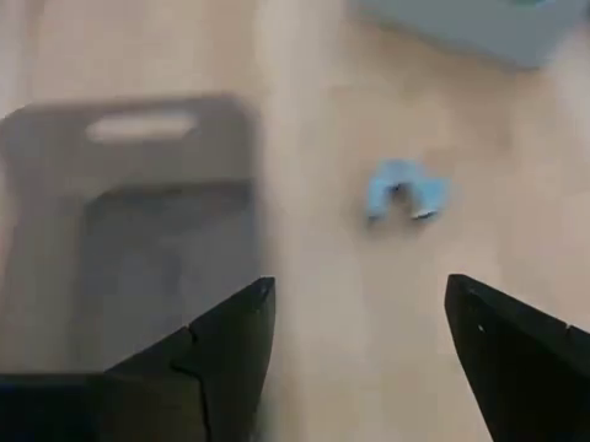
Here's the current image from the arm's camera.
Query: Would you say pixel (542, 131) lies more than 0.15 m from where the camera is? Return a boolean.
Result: true
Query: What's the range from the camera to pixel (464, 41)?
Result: 0.312 m
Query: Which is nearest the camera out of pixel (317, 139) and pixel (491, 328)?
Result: pixel (491, 328)
